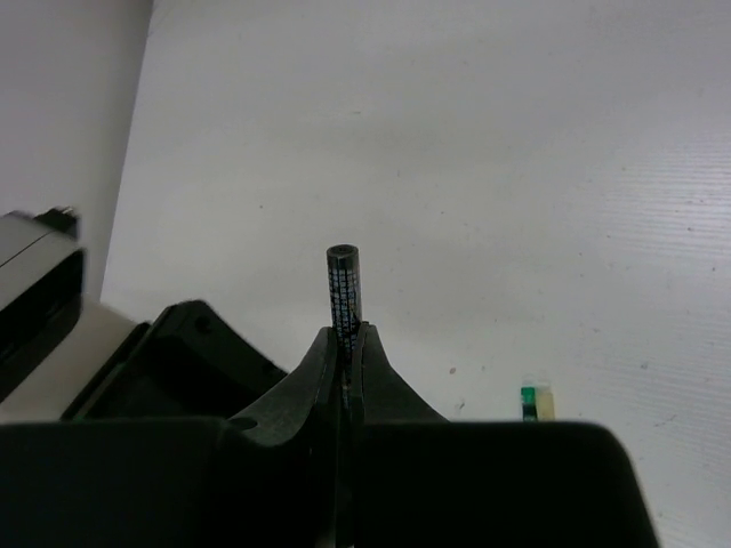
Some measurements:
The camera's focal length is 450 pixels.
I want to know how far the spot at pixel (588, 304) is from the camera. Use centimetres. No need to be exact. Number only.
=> 30
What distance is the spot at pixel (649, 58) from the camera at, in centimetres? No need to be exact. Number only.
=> 30
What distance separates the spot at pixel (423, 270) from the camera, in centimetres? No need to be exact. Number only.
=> 37
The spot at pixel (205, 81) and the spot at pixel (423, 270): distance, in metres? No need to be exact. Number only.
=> 0.39
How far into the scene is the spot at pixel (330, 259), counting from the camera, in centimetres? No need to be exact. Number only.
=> 14
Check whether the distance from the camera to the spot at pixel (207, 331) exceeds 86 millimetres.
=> yes
